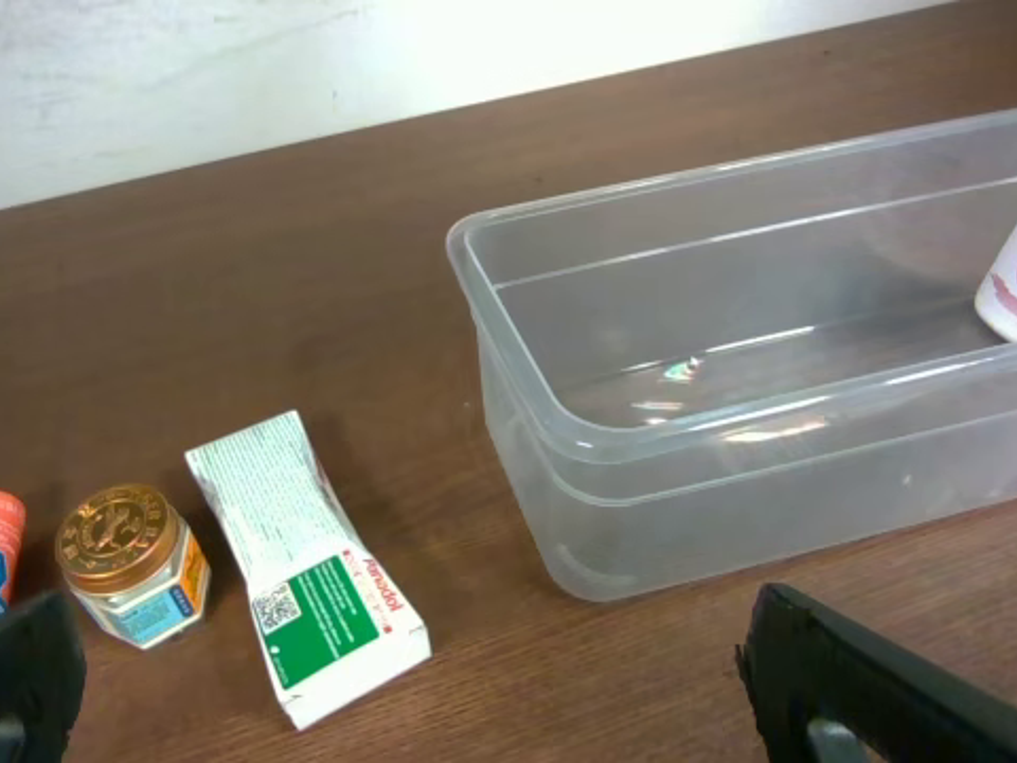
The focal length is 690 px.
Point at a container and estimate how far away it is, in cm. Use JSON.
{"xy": [791, 359], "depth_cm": 33.9}
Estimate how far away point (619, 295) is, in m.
0.308
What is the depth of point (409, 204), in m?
0.490
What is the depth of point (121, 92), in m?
0.523
